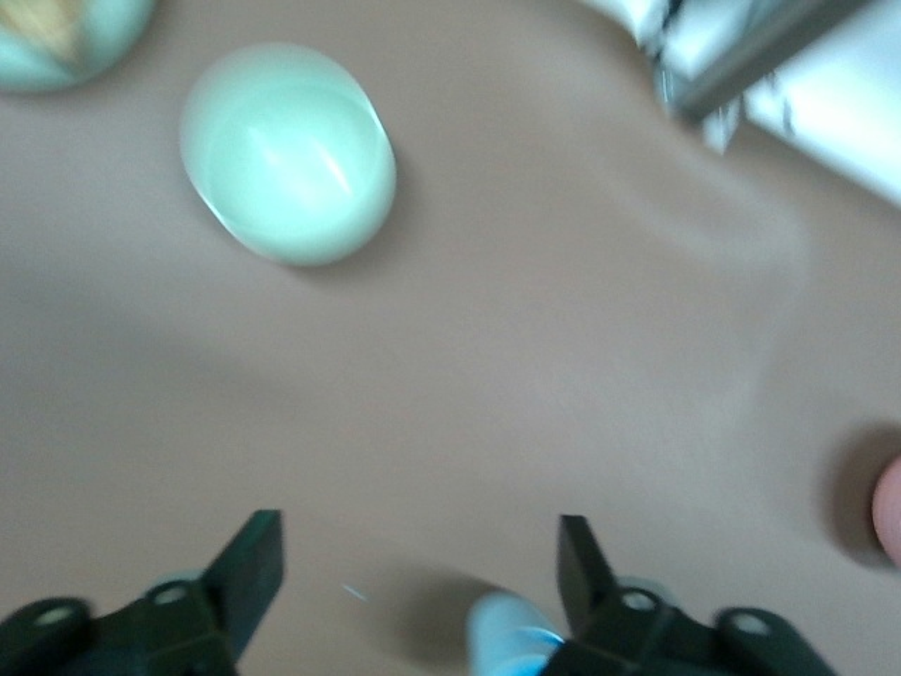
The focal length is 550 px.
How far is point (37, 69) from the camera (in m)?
0.402
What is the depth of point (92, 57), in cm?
40.8
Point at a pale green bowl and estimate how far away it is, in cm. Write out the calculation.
Pixel: (286, 148)
Edge pixels: (210, 207), (369, 101)
Apparent span = sqrt((369 - 210)^2 + (207 - 101)^2) = 191 px
True span: about 13.6 cm
Distance from the camera = focal length * true span / apparent span = 550 * 13.6 / 191 = 39.2 cm
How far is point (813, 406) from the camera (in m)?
0.487
